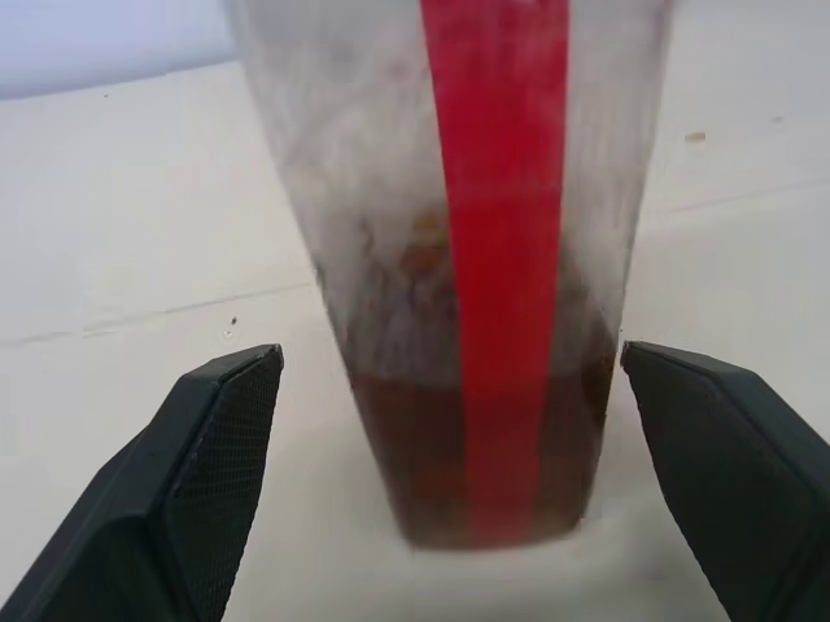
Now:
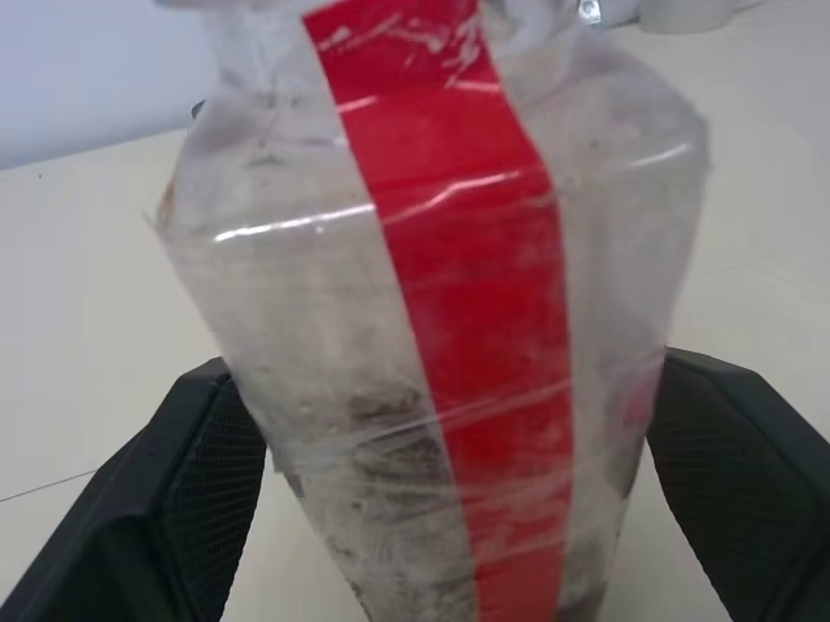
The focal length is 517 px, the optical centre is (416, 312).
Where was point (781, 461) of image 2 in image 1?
on the gripper
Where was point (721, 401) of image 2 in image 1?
on the gripper
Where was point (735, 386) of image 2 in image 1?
on the gripper
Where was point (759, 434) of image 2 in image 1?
on the gripper
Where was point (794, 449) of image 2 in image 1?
on the gripper
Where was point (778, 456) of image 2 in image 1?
on the gripper
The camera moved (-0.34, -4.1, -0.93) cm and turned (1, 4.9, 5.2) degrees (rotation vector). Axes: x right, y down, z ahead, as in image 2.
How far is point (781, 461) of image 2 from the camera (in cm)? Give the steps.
Match in image 1: it moves with the camera, so can't triangulate
Estimated depth ≈ 6.0 cm
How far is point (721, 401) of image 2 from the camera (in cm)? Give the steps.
Match in image 1: it moves with the camera, so can't triangulate
Estimated depth ≈ 7.0 cm
